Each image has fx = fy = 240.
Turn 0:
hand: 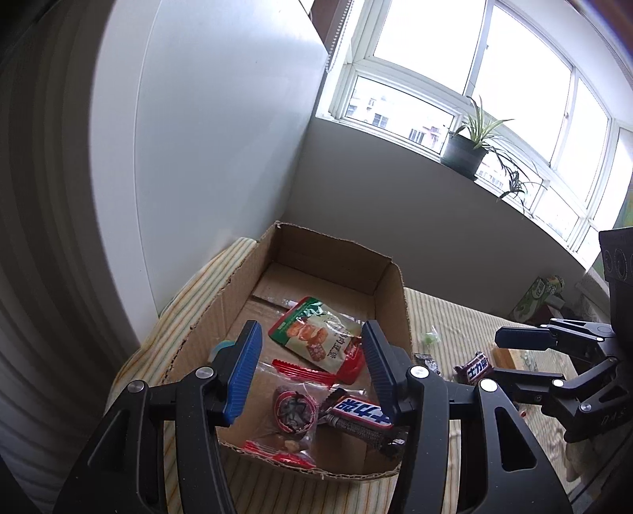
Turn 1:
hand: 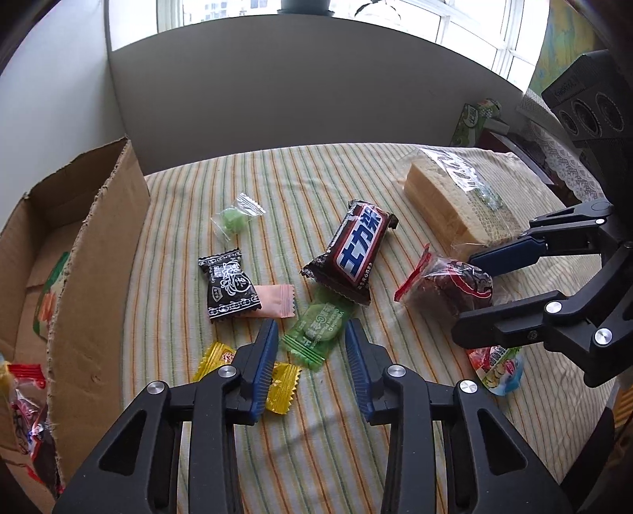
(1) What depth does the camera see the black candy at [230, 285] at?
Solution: 12.7 centimeters
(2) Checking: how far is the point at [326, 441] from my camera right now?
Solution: 9.2 centimeters
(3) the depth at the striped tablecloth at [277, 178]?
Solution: 20.1 centimeters
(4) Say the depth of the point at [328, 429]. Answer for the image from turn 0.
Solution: 16.2 centimeters
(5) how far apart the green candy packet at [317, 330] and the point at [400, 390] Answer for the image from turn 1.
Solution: 6.1 centimeters
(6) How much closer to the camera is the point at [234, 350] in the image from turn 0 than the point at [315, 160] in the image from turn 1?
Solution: 13.1 centimeters
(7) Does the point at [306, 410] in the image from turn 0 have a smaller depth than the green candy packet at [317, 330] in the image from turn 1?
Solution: no
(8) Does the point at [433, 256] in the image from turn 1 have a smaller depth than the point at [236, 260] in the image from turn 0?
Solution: yes
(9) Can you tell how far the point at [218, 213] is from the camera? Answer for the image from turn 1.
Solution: 17.2 centimeters
